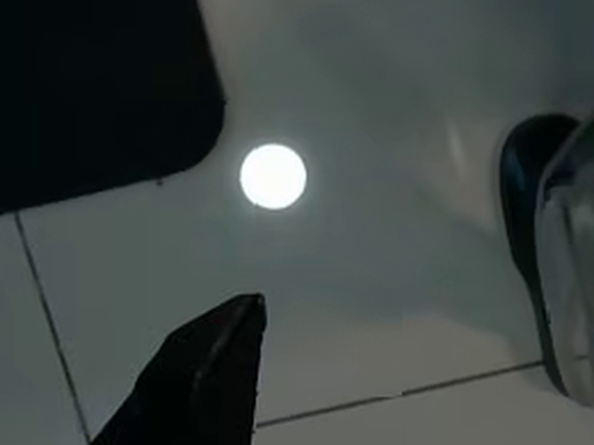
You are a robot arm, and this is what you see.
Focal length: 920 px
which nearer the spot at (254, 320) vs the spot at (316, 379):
The spot at (254, 320).
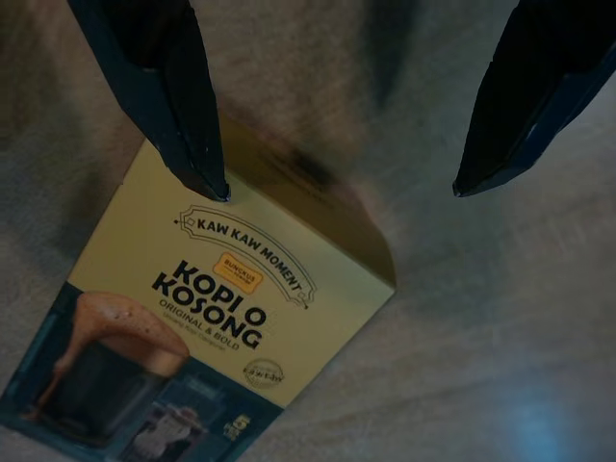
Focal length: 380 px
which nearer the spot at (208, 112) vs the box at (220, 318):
The spot at (208, 112).
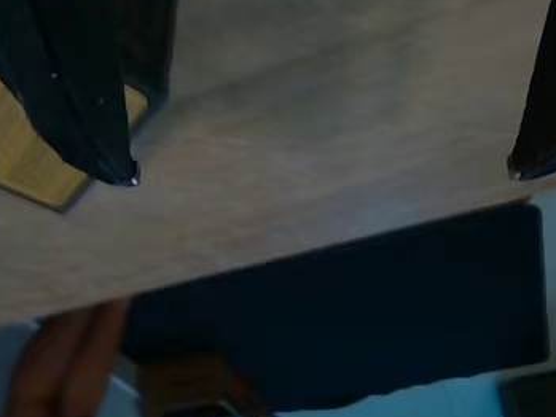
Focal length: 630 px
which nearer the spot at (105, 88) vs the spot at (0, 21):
The spot at (0, 21).
